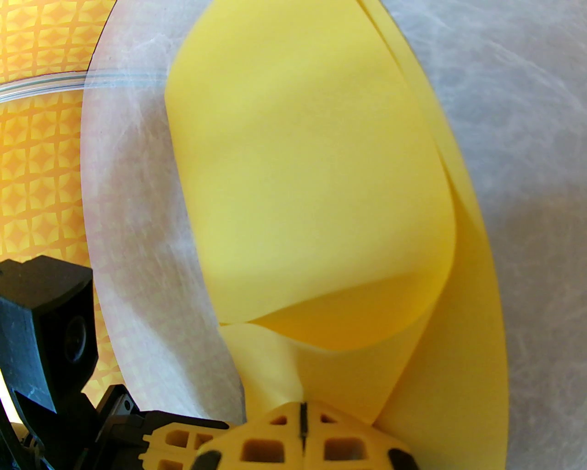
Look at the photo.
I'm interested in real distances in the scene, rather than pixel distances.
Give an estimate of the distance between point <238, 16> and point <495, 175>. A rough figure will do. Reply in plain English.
Point <238, 16> and point <495, 175> sit about 0.09 meters from each other.

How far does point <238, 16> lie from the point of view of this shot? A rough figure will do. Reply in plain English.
From where the picture was taken, point <238, 16> is about 0.08 meters away.

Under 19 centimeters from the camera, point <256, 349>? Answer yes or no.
Yes

